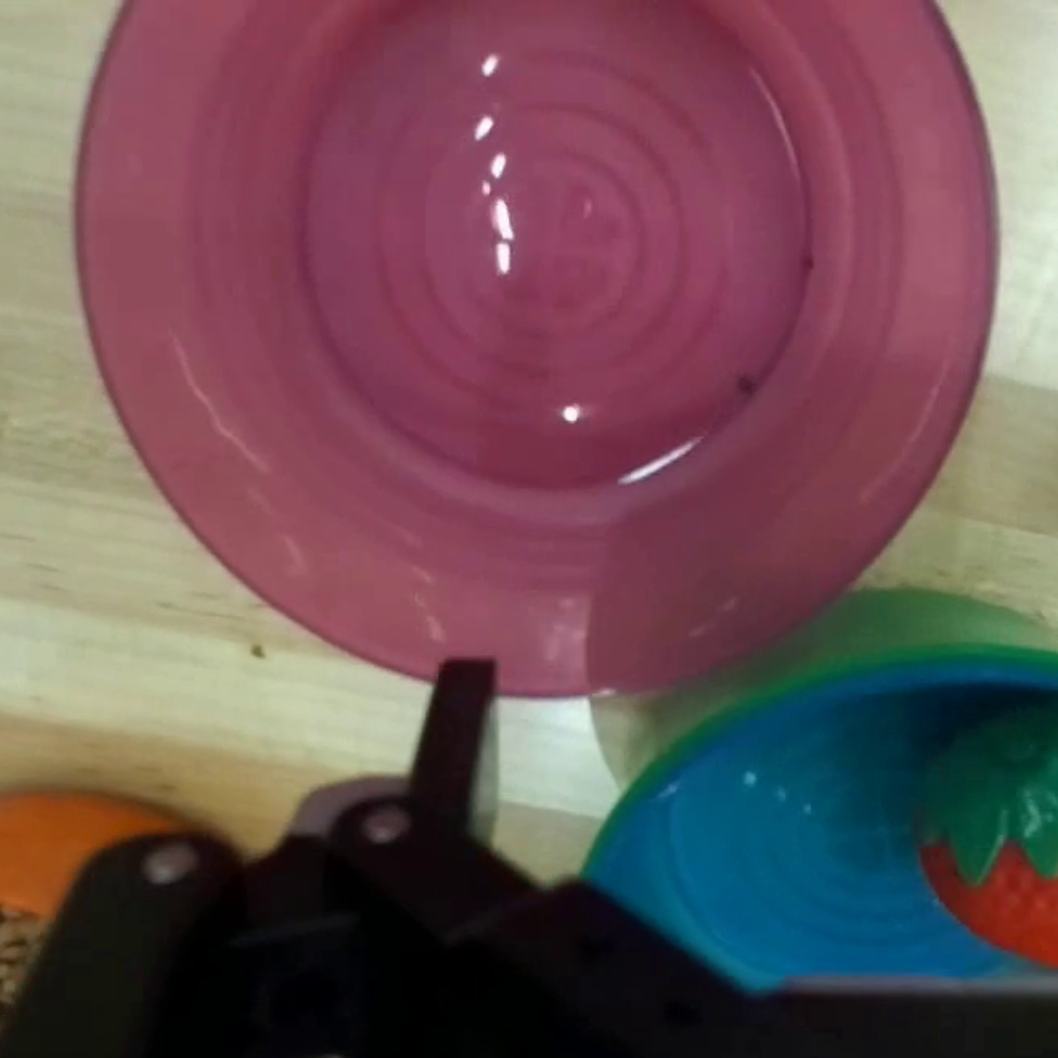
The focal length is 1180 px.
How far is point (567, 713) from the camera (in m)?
0.237
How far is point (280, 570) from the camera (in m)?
0.173
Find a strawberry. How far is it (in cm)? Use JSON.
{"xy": [1050, 872], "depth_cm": 18.2}
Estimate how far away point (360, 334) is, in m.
0.200
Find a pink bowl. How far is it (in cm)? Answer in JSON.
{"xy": [537, 259], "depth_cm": 19.6}
